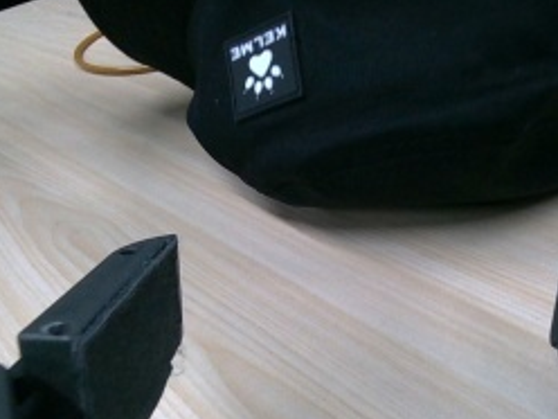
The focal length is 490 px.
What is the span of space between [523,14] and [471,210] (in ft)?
0.264

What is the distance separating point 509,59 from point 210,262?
0.436 feet

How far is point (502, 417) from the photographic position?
0.426 ft

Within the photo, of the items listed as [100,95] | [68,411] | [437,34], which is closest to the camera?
[68,411]

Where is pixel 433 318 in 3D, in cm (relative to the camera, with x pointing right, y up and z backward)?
(5.2, -3.7, -16.0)

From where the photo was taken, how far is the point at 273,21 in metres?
0.184

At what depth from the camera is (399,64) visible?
160mm

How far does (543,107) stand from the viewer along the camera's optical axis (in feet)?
0.488

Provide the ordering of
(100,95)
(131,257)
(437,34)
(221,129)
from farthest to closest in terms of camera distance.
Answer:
(100,95) > (221,129) > (437,34) > (131,257)

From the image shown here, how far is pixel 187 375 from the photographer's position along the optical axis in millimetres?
162

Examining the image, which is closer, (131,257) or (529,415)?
(131,257)

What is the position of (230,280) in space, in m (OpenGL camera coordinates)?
(-0.018, -0.028, -0.192)

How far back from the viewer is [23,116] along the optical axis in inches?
14.27

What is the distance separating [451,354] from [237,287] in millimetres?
82

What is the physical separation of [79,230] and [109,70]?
7.88 inches

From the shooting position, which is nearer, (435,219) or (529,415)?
(529,415)

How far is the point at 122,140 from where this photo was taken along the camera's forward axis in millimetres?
303

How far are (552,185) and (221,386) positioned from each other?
5.61 inches

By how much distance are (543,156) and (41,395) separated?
0.169m

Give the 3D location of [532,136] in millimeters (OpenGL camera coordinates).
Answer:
(87, 25, -162)

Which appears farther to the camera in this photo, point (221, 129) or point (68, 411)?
point (221, 129)

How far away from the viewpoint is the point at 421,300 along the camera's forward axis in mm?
167

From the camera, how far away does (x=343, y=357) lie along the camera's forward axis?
155mm
